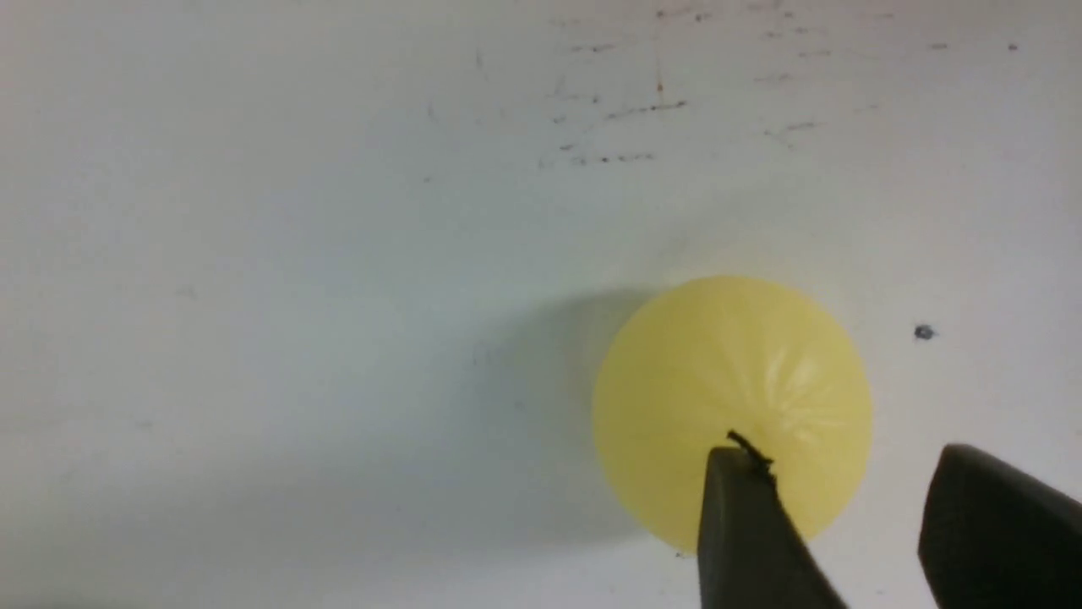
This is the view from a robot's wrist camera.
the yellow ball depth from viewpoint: 14.0 centimeters
